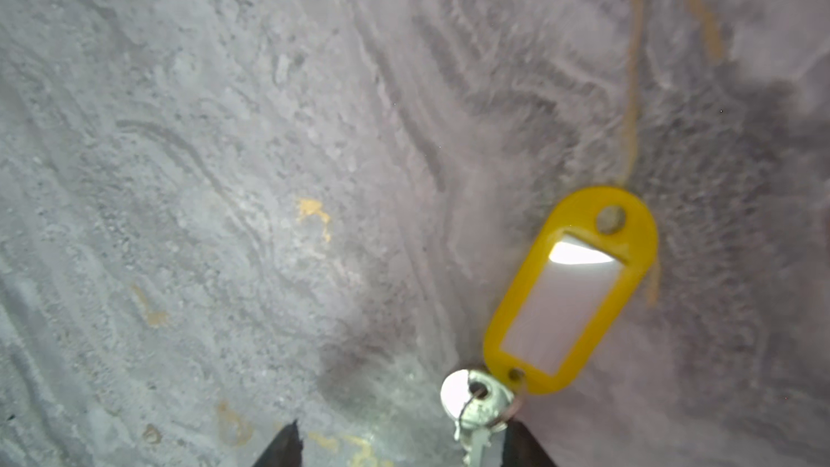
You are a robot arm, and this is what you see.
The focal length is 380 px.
The yellow tag at (x=631, y=263) is not as close as the silver key at (x=476, y=408) to which side edge of the photo, left or right?
A) right
B) left
B

If a pan meant to centre the keys at (x=551, y=311) went the wrong way, which edge of the view would the keys at (x=551, y=311) drift toward, left or right?
A) left
B) right
B

Moving your eyes downward from the top of the picture, which do you hit first: the silver key at (x=476, y=408) or the yellow tag at (x=631, y=263)?
A) the silver key
B) the yellow tag
B

Does the keys at (x=551, y=311) fall inside the right half of the frame?
A) yes
B) no
A

If objects are stored in an array ordered by image column, with index 0 at the left, which gets the last index: the silver key at (x=476, y=408) or the yellow tag at (x=631, y=263)?
A) the silver key
B) the yellow tag
B

Scrolling through this picture from its lower end, which of the keys at (x=551, y=311) or the silver key at (x=476, y=408) do you come across first?
A) the keys
B) the silver key
B

